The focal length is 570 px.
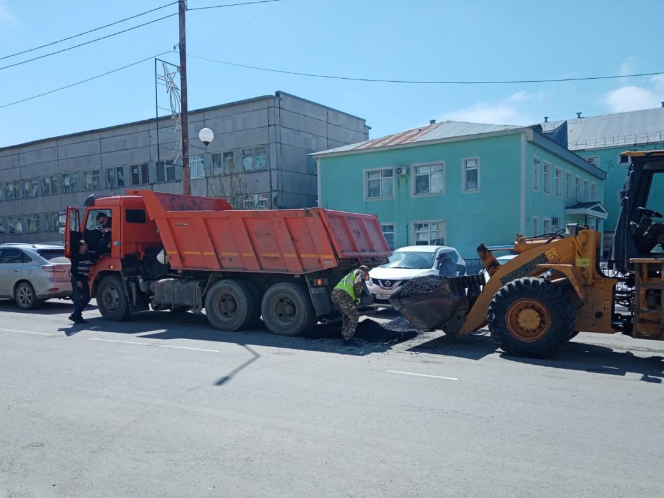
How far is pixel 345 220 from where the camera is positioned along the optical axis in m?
10.7

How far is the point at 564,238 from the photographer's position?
873 centimetres

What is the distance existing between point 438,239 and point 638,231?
18.2 metres

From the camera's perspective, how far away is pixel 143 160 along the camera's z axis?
3556 cm

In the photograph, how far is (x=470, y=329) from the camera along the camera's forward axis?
30.5 feet

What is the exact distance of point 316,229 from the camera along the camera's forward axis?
10.2 m

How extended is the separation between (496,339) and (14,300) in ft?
42.7

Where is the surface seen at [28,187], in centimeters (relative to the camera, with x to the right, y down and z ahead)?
(-2235, -450, 4217)

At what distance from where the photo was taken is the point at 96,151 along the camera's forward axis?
37.8m

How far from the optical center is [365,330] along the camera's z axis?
10.6m

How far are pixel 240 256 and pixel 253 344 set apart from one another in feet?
6.86

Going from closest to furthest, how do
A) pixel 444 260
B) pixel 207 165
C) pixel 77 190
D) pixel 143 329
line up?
1. pixel 143 329
2. pixel 444 260
3. pixel 207 165
4. pixel 77 190

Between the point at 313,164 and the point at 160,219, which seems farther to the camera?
the point at 313,164

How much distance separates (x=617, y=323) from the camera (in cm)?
825

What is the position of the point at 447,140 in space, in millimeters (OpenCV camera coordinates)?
(5075, -4752, 24981)

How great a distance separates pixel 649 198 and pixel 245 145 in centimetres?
2537

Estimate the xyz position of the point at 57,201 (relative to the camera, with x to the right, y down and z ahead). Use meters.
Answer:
(-19.24, -3.34, 40.17)

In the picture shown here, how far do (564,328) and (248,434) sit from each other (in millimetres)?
5030

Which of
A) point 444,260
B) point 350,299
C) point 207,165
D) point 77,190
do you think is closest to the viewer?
point 350,299

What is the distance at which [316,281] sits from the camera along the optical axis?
34.1 feet

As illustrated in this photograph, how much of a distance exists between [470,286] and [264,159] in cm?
2247

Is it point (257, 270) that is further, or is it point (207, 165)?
point (207, 165)

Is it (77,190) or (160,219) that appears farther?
(77,190)
